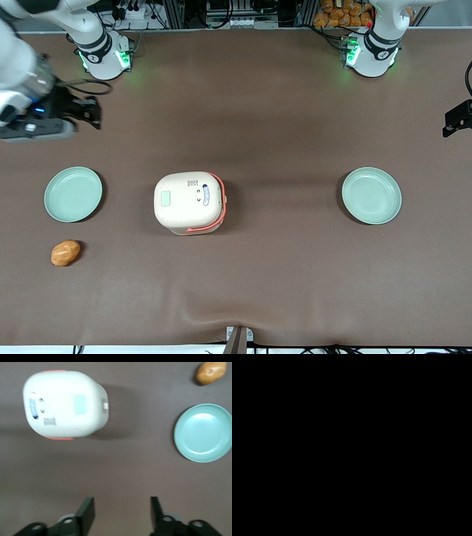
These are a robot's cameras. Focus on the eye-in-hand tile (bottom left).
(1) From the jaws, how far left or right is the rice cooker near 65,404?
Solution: Left: 0.155 m.
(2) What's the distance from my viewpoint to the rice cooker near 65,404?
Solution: 0.381 m.
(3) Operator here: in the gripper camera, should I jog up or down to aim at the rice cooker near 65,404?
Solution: Up.
